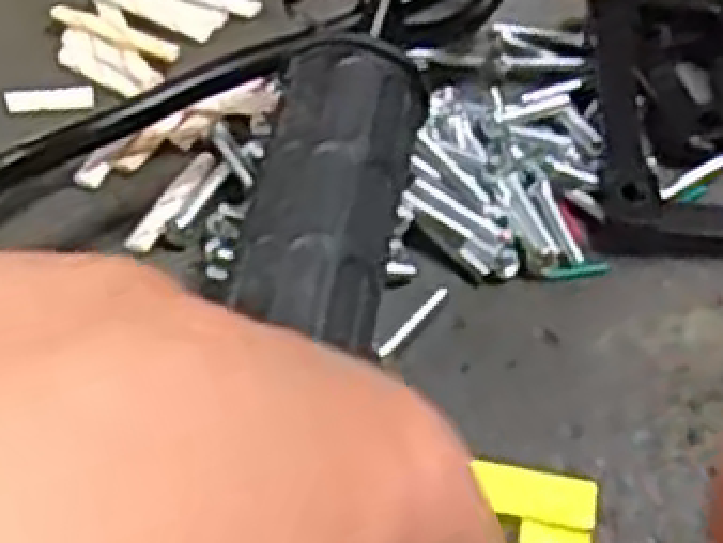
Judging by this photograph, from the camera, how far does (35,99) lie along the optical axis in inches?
11.85

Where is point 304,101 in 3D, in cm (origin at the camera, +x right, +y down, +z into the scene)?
(-1.0, -3.0, 25.3)

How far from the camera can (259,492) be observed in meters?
0.08

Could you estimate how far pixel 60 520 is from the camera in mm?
73

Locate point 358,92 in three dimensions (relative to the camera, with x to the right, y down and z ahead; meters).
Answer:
(-0.001, -0.032, 0.255)

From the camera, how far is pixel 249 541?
0.08 m

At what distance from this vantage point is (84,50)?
310mm

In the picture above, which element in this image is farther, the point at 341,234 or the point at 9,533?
the point at 341,234

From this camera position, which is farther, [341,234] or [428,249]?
[428,249]

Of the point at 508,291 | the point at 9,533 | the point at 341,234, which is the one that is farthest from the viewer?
the point at 508,291

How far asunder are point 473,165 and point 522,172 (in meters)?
0.01

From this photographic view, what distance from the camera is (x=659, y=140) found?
305mm

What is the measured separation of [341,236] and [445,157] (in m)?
0.06

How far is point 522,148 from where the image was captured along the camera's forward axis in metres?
0.29

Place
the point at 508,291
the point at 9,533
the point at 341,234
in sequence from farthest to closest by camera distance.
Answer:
1. the point at 508,291
2. the point at 341,234
3. the point at 9,533

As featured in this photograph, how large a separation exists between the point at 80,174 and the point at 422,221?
0.07 m

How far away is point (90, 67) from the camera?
0.31m

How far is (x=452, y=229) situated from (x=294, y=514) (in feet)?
0.66

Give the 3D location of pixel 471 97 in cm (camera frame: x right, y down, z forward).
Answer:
(2.4, -3.7, 30.4)

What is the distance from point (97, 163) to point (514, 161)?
0.279 feet

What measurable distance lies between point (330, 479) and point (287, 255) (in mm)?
146

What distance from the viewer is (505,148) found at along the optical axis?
292mm

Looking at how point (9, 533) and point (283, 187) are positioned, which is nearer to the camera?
point (9, 533)
